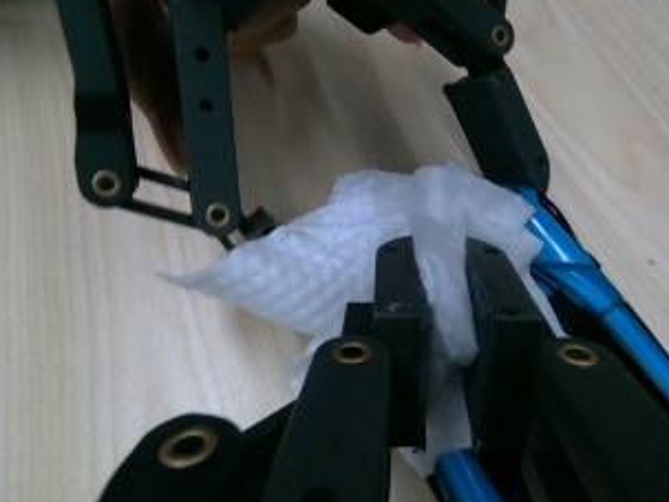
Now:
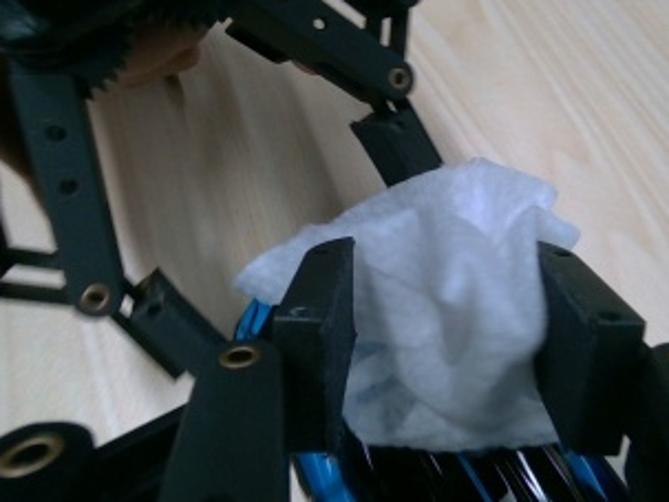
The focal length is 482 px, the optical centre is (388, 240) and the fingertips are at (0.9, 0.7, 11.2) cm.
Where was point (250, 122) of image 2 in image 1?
[332, 100]
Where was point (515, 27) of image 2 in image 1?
[587, 30]
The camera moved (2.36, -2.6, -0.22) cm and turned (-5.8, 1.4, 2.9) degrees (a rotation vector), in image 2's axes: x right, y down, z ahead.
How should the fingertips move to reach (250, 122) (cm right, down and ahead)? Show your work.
Match in image 1: (332, 100)
Lens distortion: small
With the camera's turn undone = (332, 100) rotated by (5.8, -1.4, -2.9) degrees = (309, 48)
Parallax in y = 48 - 122 = -74 px
Pixels from centre = 48 - 240 = -192 px
Depth = (focal length × move down - pixels from centre × move ahead) / parallax = (482 × (-2.6) - (-192) × (-0.22)) / (-74) = (-1253.2 - 42.24) / (-74) = -1295.44 / (-74) = 17.5 cm
Right of the camera = (x - centre x) × depth / focal length = (250 - 388) × 17.5 / 482 = -5.0 cm
Down from the camera = (y - centre y) × depth / focal length = (122 - 240) × 17.5 / 482 = -4.3 cm
From the fingertips = (right, down, depth) - fingertips = (-5.0, -4.3, 17.5) - (0.9, 0.7, 11.2) = (-5.9, -5.0, 6.3) cm
Between the fingers? no
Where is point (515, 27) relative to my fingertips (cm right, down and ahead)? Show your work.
Match in image 1: (587, 30)
Lens distortion: small
With the camera's turn undone = (587, 30) rotated by (5.8, -1.4, -2.9) degrees = (571, -39)
Parallax in y = -39 - 27 = -66 px
Pixels from centre = -39 - 240 = -279 px
Depth = (focal length × move down - pixels from centre × move ahead) / parallax = (482 × (-2.6) - (-279) × (-0.22)) / (-66) = (-1253.2 - 61.38) / (-66) = -1314.58 / (-66) = 19.9 cm
Right of the camera = (x - centre x) × depth / focal length = (515 - 388) × 19.9 / 482 = 5.2 cm
Down from the camera = (y - centre y) × depth / focal length = (27 - 240) × 19.9 / 482 = -8.8 cm
From the fingertips = (right, down, depth) - fingertips = (5.2, -8.8, 19.9) - (0.9, 0.7, 11.2) = (4.3, -9.5, 8.7) cm
Between the fingers? no
